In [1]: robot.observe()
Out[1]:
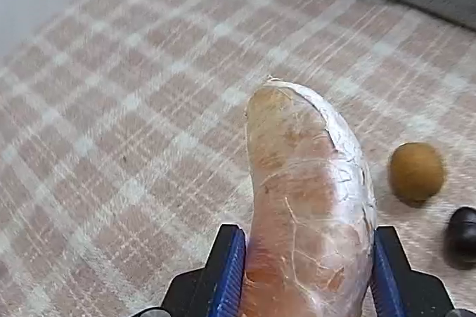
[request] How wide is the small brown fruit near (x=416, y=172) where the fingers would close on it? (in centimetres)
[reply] 2.8cm
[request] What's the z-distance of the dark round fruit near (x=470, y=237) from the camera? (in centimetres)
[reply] 16.4cm
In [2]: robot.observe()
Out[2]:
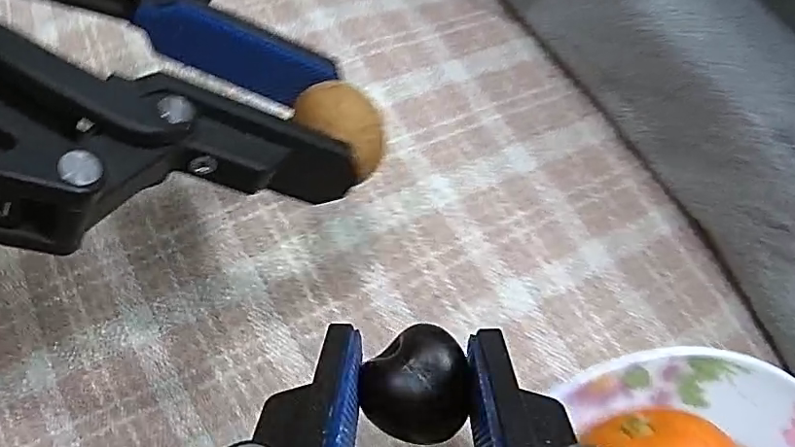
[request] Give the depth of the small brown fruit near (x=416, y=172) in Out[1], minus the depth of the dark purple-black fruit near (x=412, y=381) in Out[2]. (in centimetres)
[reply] 7.6cm
